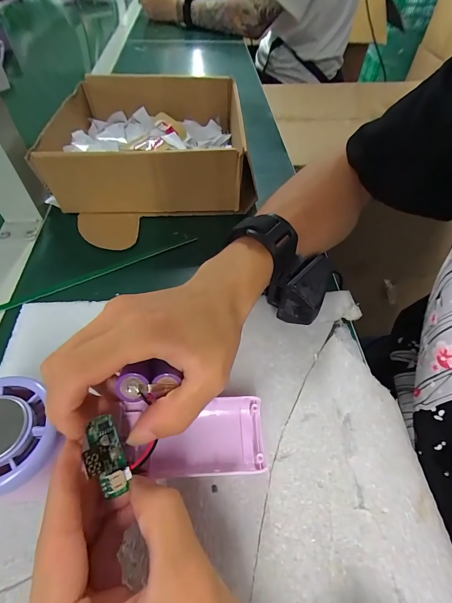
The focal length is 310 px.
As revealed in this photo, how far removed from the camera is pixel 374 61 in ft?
7.268

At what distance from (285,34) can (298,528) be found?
46.78 inches

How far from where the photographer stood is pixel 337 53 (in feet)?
3.242

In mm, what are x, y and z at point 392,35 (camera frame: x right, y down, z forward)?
(1067, -1709, 1992)

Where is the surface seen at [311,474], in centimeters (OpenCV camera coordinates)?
(5.3, 10.6, 19.0)

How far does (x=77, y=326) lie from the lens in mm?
255

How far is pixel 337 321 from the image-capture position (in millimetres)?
264

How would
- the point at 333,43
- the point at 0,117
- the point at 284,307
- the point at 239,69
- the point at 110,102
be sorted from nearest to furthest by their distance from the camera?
the point at 284,307 < the point at 0,117 < the point at 110,102 < the point at 239,69 < the point at 333,43

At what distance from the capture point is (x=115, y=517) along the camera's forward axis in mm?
155

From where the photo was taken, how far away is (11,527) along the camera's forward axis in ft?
0.562

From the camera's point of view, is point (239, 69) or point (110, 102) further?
point (239, 69)

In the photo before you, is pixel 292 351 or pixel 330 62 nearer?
pixel 292 351

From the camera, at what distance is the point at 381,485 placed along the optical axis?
18.6cm

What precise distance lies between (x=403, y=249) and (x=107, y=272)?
760mm

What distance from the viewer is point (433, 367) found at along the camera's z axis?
209 millimetres

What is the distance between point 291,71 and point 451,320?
106.9cm

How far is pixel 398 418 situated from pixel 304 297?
4.06 inches

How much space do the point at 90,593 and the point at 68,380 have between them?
95 mm

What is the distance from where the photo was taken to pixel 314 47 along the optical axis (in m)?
0.940

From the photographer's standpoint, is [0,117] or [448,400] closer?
[448,400]

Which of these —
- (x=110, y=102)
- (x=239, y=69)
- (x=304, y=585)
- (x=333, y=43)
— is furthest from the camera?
(x=333, y=43)

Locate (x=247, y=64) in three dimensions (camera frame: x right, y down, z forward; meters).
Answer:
(0.060, -0.654, 0.855)

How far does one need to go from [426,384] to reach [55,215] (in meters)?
0.390
